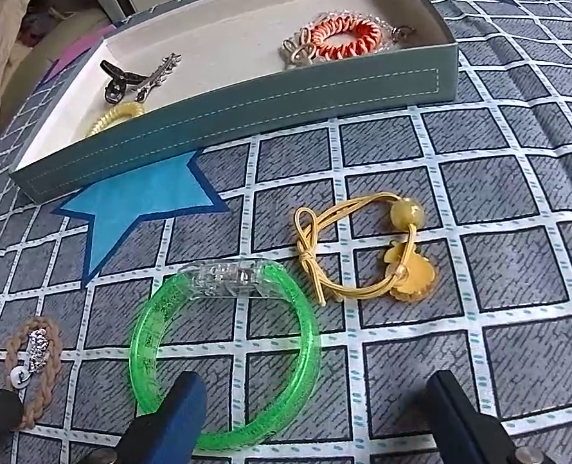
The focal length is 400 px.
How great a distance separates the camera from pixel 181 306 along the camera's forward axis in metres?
0.166

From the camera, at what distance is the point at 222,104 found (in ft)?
0.653

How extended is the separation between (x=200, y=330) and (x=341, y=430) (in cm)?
7.0

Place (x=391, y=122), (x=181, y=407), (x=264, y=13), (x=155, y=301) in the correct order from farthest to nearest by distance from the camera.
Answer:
(x=264, y=13)
(x=391, y=122)
(x=155, y=301)
(x=181, y=407)

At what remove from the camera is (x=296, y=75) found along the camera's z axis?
0.185m

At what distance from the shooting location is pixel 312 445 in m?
0.117

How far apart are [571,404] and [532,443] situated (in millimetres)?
19

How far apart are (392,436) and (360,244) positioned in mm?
77

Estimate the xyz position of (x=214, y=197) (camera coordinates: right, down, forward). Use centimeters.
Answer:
(-3.6, -1.8, 19.8)

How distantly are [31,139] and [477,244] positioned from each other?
30.5cm

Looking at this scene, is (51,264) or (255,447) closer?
(255,447)

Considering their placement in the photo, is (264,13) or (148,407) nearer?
(148,407)

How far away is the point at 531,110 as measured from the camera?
0.179 metres

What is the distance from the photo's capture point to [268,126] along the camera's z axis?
0.213 m

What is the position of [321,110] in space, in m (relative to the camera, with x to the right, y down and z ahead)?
(0.018, -0.065, 0.204)

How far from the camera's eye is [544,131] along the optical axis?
16.8 centimetres

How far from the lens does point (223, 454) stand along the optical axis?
4.83 inches

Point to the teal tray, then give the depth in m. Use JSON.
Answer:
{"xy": [259, 115], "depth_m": 0.206}

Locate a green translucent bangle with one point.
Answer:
(305,334)

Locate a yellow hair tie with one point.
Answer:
[362,250]
